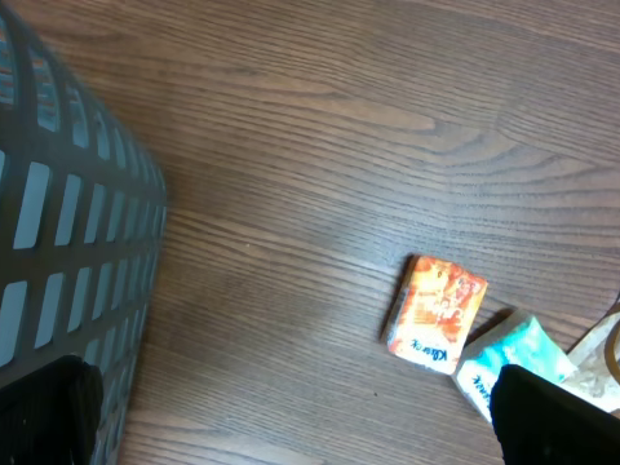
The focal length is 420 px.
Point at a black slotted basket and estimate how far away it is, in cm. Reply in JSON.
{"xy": [22, 230], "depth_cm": 12.3}
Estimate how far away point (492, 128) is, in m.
0.332
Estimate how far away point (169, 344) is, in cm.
33.7
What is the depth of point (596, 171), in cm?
33.0
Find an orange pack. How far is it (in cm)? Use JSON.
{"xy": [441, 291], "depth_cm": 30.5}
